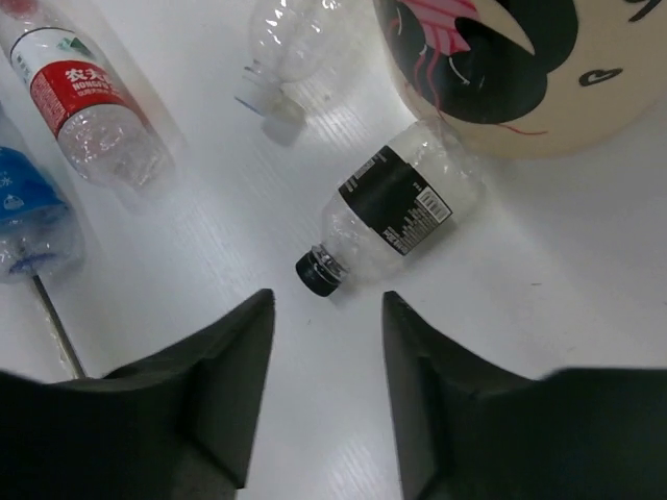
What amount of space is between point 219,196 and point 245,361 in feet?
0.825

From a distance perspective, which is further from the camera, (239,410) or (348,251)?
(348,251)

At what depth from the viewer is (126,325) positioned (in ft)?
1.139

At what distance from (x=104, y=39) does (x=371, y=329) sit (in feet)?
1.199

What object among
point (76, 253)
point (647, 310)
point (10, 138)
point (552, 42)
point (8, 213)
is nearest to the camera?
point (552, 42)

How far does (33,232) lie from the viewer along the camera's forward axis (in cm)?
33.9

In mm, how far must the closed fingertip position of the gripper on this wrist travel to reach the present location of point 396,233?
109

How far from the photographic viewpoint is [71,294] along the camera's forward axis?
0.364 metres

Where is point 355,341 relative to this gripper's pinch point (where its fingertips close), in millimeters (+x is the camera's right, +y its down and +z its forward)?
(15, 49, 148)

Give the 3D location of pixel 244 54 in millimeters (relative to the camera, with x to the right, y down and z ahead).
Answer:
(-83, -162, 342)

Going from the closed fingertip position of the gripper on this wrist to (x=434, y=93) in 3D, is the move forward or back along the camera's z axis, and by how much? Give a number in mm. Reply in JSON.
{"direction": "forward", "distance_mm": 88}

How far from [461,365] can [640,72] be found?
17.2 centimetres

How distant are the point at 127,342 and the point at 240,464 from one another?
0.950ft

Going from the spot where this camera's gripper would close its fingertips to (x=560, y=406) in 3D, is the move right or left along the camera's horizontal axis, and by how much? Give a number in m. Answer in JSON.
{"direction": "right", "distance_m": 0.024}

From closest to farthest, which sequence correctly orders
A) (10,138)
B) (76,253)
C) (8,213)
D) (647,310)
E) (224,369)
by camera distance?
(224,369)
(647,310)
(8,213)
(76,253)
(10,138)

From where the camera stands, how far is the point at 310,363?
0.998ft

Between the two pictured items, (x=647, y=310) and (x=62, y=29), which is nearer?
(x=647, y=310)

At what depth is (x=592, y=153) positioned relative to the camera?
0.269 metres

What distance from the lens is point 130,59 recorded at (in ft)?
1.221

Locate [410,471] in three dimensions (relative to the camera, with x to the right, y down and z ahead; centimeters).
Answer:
(1.5, 5.1, 9.3)

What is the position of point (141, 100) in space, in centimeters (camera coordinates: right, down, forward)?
(-18.1, -13.2, 36.5)

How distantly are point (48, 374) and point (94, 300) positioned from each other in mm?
80

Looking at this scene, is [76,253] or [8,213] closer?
[8,213]

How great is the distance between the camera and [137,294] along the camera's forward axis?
1.140 ft

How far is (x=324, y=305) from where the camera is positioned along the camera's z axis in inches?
12.02

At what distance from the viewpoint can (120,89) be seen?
37.2cm

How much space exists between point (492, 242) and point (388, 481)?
7.14 inches
